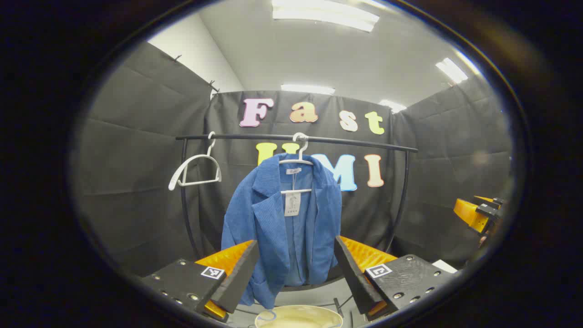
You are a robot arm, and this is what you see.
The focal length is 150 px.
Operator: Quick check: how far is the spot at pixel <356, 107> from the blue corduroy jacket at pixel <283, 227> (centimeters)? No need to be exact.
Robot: 137 centimeters
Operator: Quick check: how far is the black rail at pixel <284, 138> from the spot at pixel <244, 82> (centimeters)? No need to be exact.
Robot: 268 centimeters
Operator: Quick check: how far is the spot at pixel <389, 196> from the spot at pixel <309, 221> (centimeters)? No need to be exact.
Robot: 107 centimeters
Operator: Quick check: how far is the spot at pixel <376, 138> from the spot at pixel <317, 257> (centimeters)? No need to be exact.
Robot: 122 centimeters
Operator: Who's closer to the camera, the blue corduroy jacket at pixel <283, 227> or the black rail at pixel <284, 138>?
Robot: the blue corduroy jacket
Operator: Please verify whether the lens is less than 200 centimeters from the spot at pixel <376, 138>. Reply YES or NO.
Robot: YES
